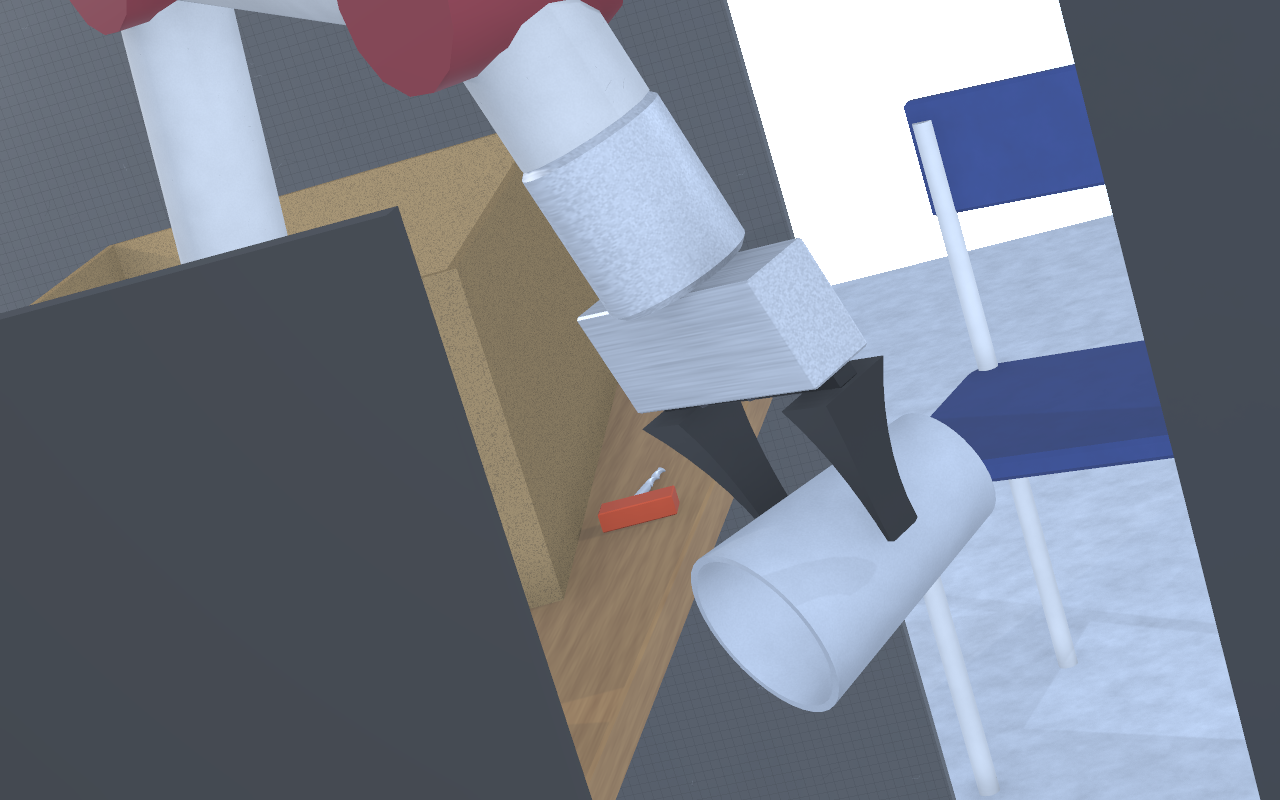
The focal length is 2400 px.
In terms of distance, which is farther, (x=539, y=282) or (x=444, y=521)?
(x=539, y=282)

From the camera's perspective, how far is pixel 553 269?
5.976 ft

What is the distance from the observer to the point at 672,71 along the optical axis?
2.101 m

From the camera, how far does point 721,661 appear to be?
88.92 inches

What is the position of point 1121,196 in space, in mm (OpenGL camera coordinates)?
(527, 223, -2622)

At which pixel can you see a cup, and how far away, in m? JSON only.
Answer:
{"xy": [840, 567], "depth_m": 0.875}

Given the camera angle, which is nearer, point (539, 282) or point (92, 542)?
point (92, 542)

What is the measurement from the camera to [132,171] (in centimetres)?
221.2

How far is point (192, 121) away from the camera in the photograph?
1.170m

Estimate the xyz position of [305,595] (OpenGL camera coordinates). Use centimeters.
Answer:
(-16.0, -9.3, -114.6)

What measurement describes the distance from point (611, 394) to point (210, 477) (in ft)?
2.730

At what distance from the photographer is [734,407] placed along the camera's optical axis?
3.082 feet

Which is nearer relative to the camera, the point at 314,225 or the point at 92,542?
the point at 92,542

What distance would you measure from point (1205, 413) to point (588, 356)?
1046 millimetres

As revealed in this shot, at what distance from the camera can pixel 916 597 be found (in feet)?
2.960

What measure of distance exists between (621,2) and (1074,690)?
2.634m

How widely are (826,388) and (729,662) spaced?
56.24 inches

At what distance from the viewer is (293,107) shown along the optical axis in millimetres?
2168
